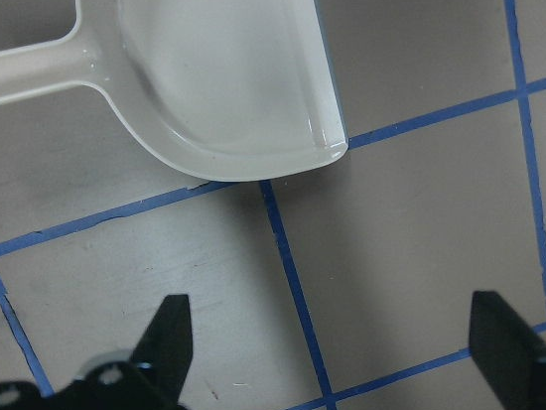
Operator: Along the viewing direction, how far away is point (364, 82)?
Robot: That's 38.0 cm.
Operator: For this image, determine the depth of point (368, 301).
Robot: Its depth is about 42.8 cm.
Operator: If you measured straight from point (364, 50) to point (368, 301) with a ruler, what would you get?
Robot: Estimated: 22.3 cm.
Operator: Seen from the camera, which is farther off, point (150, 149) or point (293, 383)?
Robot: That would be point (293, 383).
